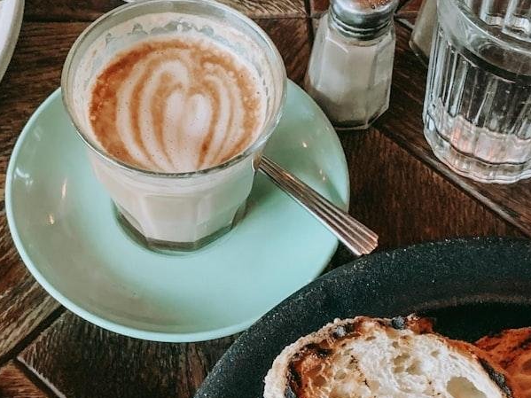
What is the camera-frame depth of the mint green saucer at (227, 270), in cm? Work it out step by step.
Edge pixels: (4, 206), (348, 206)
Physical span parallel to the image plane ≈ 14.0 cm
Span in pixels = 348 − 4 = 344 px
Focal length ≈ 1450 px
Depth = focal length × physical span ÷ span in pixels = 1450 × 14.0 ÷ 344 = 59.0 cm
